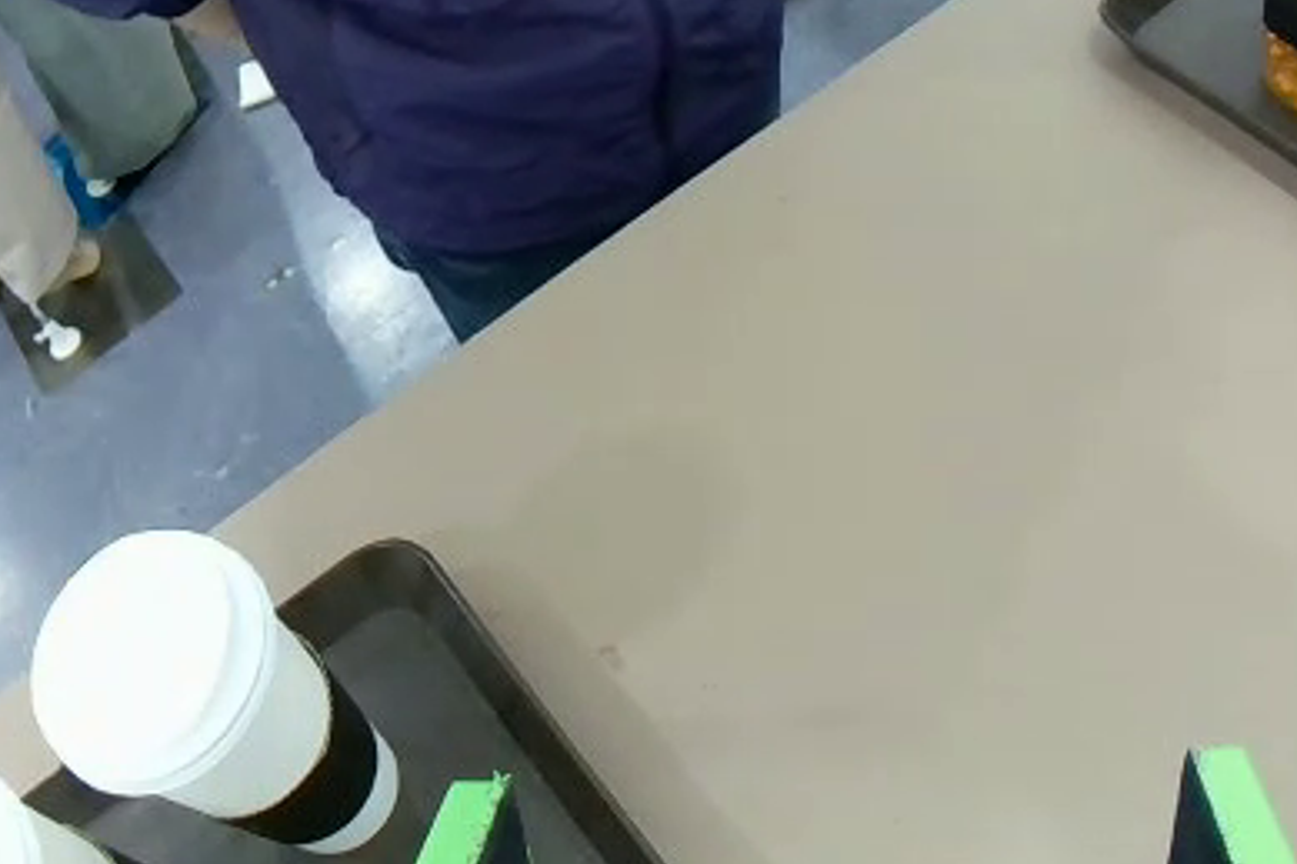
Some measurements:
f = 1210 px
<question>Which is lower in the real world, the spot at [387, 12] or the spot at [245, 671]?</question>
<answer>the spot at [387, 12]</answer>
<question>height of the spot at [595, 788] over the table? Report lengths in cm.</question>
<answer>1.6 centimetres</answer>
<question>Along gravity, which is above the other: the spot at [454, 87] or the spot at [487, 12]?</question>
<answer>the spot at [487, 12]</answer>
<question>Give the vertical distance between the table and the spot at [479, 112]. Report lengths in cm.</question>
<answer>3.9 centimetres</answer>
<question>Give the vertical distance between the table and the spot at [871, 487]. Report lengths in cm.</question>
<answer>0.0 centimetres</answer>
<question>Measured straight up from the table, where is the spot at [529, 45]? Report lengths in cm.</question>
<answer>6.9 centimetres</answer>
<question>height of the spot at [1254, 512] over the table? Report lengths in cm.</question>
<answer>0.0 centimetres</answer>
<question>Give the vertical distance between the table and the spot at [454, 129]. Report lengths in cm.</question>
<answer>2.7 centimetres</answer>
